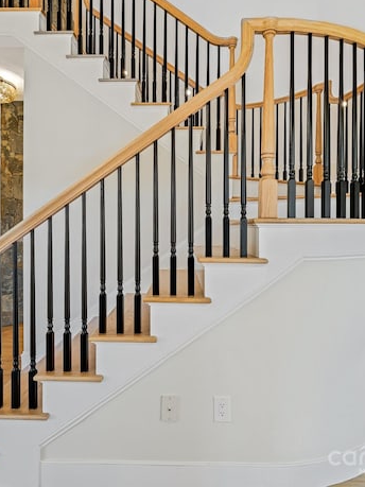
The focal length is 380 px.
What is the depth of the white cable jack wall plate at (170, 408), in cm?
177.4
